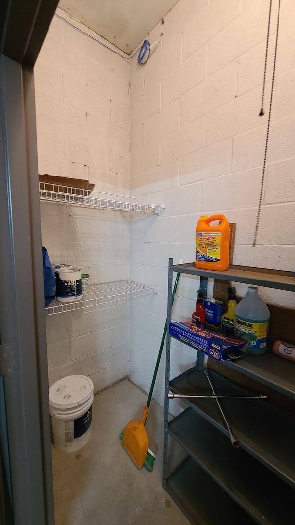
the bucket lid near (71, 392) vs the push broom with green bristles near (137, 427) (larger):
The push broom with green bristles.
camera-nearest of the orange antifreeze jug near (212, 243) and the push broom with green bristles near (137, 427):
The orange antifreeze jug.
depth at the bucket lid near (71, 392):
1.6 metres.
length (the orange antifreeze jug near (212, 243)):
0.3 metres.
